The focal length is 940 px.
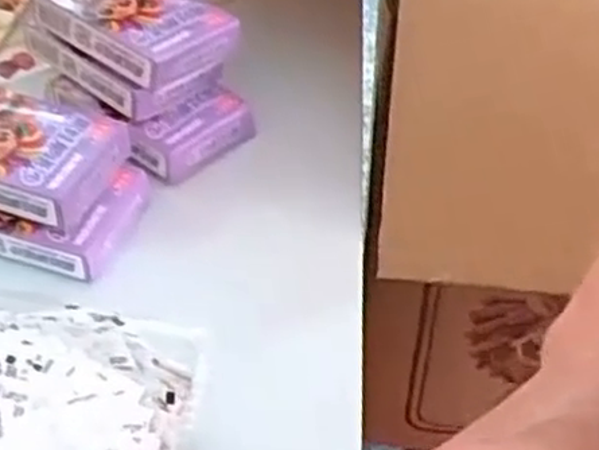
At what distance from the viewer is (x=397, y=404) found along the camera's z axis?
0.82m

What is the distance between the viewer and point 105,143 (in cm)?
49.0

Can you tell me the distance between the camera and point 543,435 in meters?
0.25

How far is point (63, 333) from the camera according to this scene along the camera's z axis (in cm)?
39.6

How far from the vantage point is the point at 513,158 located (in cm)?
52.1

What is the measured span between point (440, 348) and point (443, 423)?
116mm

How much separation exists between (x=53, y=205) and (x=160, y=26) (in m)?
0.12

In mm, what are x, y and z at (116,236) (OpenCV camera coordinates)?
(-93, 6, 486)

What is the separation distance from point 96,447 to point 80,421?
13 mm

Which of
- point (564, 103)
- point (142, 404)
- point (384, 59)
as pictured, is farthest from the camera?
point (384, 59)

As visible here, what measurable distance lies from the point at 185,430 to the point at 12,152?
0.545 ft

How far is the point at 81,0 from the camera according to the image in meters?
0.52

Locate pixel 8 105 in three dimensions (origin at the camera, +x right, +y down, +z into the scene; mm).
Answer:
(-150, -61, 497)

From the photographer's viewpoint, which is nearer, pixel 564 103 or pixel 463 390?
pixel 564 103

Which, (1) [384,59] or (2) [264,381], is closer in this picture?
(2) [264,381]

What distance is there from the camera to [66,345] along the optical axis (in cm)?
39.7

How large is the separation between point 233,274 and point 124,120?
103 millimetres

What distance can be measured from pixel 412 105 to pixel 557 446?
0.32 m

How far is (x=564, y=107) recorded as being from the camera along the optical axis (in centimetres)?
52.2

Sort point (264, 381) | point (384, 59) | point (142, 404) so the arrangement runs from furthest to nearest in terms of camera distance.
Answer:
point (384, 59), point (264, 381), point (142, 404)

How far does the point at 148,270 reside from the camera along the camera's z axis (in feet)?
1.61

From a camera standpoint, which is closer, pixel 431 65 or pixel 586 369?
pixel 586 369

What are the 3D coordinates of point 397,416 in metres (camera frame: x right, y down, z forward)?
(0.088, 0.171, 0.838)
